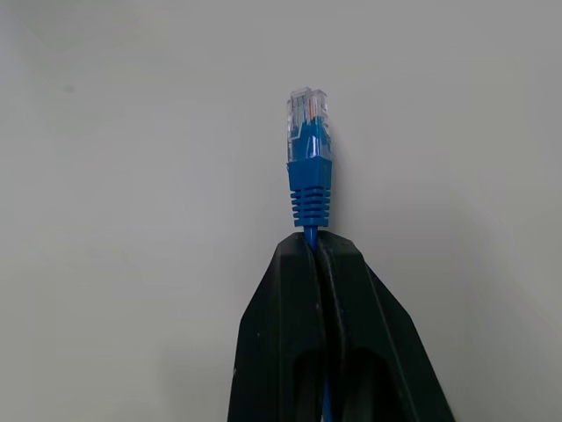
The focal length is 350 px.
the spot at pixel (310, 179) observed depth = 9 cm
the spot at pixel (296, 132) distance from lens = 10 cm
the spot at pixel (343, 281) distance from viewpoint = 7 cm
